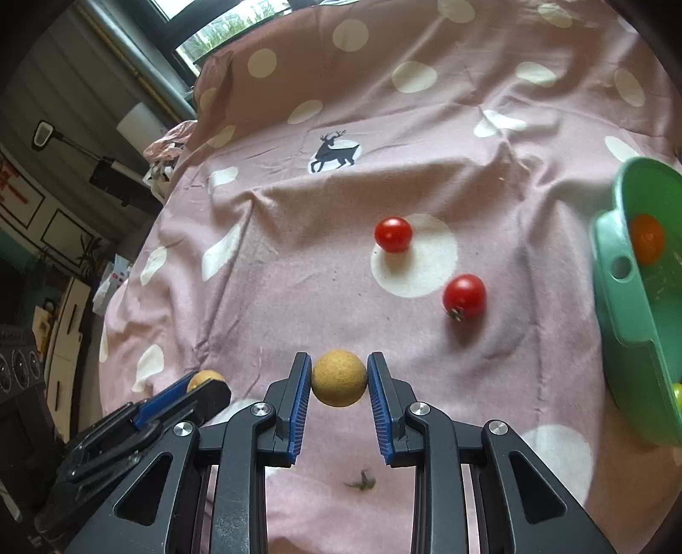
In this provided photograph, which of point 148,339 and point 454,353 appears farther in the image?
point 148,339

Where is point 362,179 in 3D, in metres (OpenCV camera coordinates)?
(0.020, -0.098, 0.214)

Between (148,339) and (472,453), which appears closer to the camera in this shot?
(472,453)

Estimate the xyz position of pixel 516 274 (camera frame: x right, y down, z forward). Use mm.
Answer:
(111, -11, 138)

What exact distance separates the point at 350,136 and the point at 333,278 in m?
0.208

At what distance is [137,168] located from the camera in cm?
89.9

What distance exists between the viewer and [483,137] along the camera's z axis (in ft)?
0.655

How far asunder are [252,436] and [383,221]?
16.9cm

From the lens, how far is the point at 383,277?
19.8 centimetres

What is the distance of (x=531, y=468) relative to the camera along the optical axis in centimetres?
4.6

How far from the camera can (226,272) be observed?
22.5cm

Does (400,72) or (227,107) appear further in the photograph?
(227,107)

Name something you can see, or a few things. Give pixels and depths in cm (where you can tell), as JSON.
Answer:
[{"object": "orange fruit", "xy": [648, 238]}, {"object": "round tan fruit", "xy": [339, 377], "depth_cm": 10.9}, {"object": "green bowl", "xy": [627, 307]}]

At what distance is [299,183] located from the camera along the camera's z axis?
0.779 ft

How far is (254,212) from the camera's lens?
0.254 metres

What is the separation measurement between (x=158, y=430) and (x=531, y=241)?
231 millimetres

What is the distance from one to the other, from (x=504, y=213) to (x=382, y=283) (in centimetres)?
11.2

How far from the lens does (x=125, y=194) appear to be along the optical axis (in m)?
0.911
